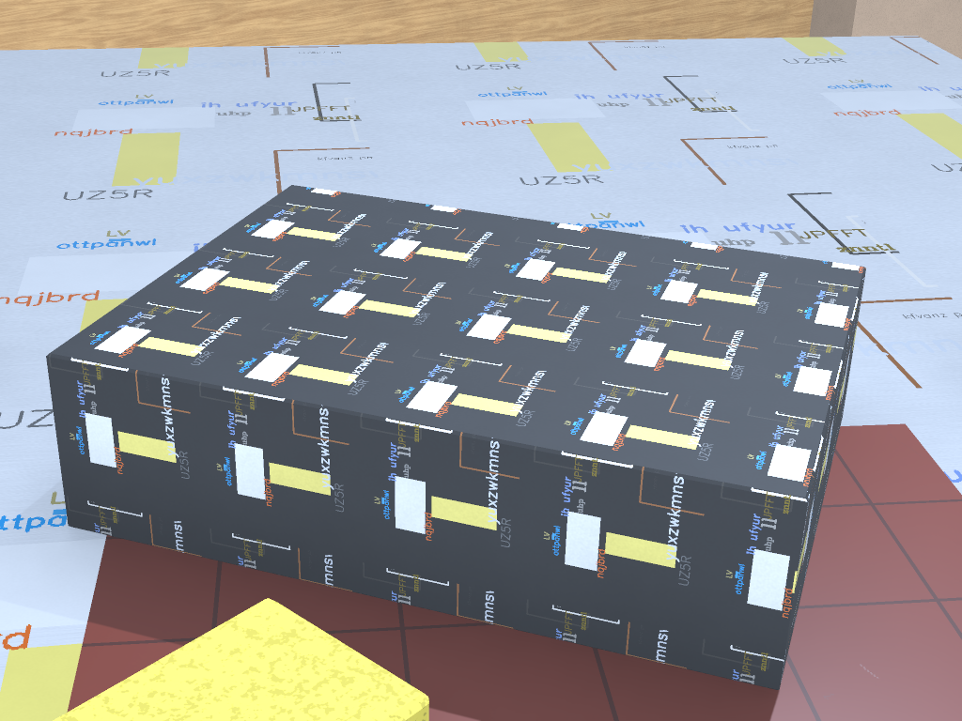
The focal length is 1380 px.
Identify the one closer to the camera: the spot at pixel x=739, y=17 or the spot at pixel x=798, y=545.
The spot at pixel x=798, y=545.
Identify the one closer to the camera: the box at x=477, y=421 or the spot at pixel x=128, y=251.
The box at x=477, y=421.
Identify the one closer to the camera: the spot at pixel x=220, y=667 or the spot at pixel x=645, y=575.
The spot at pixel x=220, y=667.
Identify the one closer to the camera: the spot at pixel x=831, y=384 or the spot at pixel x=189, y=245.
The spot at pixel x=831, y=384.
